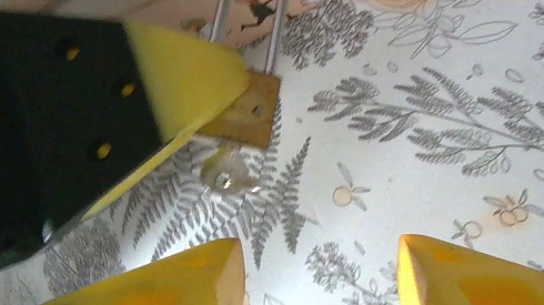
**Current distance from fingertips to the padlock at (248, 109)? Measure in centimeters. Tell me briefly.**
Distance from the claw tips to the padlock at (248, 109) is estimated at 6 cm.

